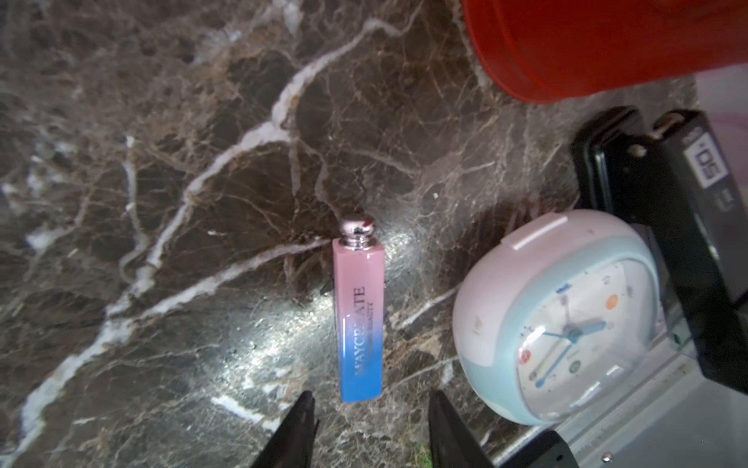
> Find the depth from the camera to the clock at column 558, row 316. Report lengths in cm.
approx. 13 cm
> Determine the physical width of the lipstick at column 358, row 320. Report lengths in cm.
approx. 2 cm
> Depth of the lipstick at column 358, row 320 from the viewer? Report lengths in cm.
approx. 11 cm
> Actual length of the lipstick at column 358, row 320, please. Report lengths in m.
approx. 0.08 m
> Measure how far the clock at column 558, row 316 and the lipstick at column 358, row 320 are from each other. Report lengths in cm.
approx. 10 cm
